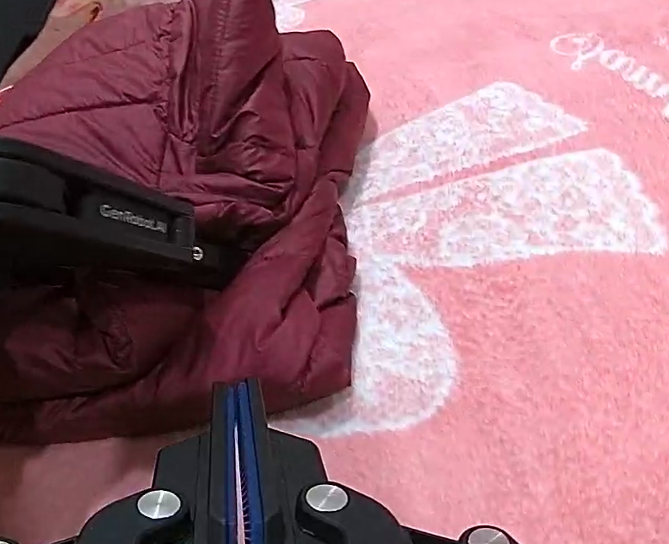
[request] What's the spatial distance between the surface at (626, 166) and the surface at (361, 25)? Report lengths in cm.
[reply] 39.9 cm.
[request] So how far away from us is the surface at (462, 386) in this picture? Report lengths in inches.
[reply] 6.5 in.
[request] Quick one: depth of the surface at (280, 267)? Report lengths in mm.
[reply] 192 mm.
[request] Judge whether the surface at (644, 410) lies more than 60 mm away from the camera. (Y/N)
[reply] Y.
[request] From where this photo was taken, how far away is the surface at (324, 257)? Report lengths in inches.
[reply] 8.2 in.
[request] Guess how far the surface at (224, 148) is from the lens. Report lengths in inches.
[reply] 8.5 in.
